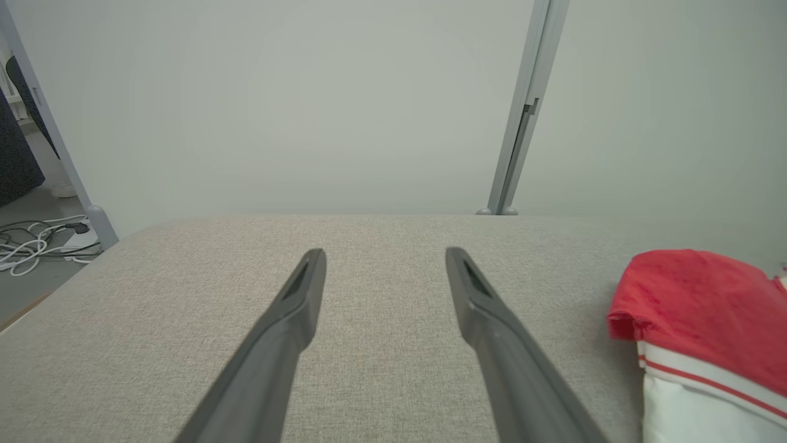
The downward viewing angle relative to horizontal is 28 degrees.
